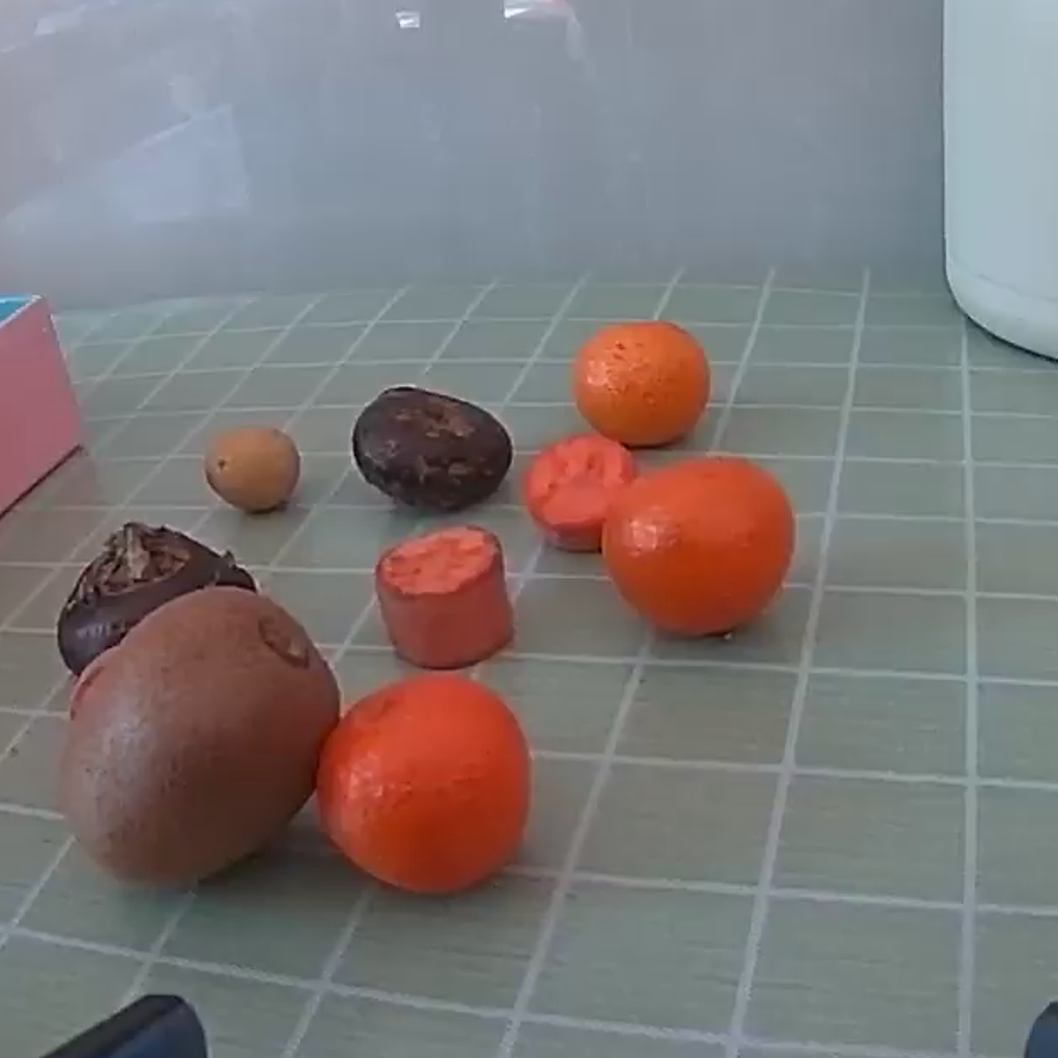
> Sweeping the gripper from the image's right edge toward its left edge, which object does it meet first, the brown fruit at pixel <192, 735> or the orange at pixel <428, 774>?
1) the orange
2) the brown fruit
1)
> Would the orange at pixel <428, 774> take up less of the picture if it were relocated to the dark wrinkled fruit at pixel <428, 451>'s position?
1) yes
2) no
1)
> Approaching the dark wrinkled fruit at pixel <428, 451> to sweep it over to the brown fruit at pixel <192, 735>: come at it from the left or right, in camera terms?
1) left
2) right
2)
> If the rule is 'grab the dark wrinkled fruit at pixel <428, 451> unless it is closer to the camera than the orange at pixel <428, 774>', should the dark wrinkled fruit at pixel <428, 451> be grabbed?
1) yes
2) no
1)
